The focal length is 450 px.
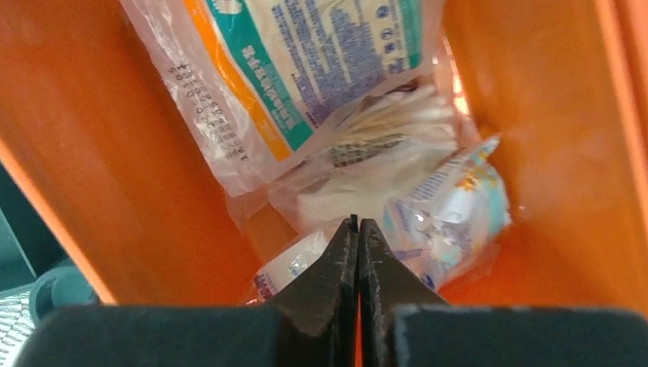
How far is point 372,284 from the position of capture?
0.09 metres

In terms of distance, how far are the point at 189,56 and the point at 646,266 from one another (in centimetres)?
17.8

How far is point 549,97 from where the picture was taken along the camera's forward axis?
15.7cm

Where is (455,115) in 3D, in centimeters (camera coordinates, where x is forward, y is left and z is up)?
(22.5, -6.8, 3.5)

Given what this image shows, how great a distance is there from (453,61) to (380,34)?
0.05 metres

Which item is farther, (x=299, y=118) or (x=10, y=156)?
(x=299, y=118)

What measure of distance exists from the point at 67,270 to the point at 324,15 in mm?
176

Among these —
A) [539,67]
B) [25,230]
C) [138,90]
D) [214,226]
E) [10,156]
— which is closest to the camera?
[10,156]

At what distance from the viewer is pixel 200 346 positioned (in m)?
0.03

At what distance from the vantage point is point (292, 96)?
191mm

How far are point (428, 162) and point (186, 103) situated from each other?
0.366ft

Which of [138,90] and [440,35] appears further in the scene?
[440,35]

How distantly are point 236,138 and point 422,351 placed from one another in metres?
0.16

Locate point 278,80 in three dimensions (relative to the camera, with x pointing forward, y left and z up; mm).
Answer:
(185, 18, 43)

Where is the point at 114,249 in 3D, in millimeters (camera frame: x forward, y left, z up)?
(135, 61, -19)

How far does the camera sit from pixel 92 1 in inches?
6.35

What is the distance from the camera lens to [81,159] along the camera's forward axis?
0.13 meters

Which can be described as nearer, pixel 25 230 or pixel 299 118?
pixel 299 118

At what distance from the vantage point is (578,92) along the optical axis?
5.42 inches

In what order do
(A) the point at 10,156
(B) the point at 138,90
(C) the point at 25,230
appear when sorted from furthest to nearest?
(C) the point at 25,230 > (B) the point at 138,90 > (A) the point at 10,156

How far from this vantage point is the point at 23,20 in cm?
12.8

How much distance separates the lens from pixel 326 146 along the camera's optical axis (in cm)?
20.3

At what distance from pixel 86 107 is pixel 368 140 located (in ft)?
0.37
